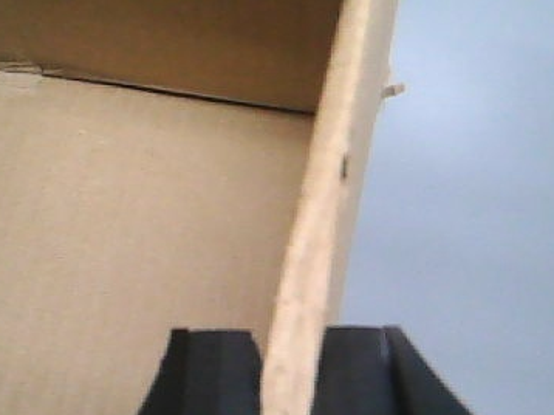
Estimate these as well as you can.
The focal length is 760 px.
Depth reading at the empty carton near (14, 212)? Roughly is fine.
~32 cm.
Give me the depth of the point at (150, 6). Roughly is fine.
~28 cm.
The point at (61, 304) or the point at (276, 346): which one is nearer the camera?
The point at (276, 346).
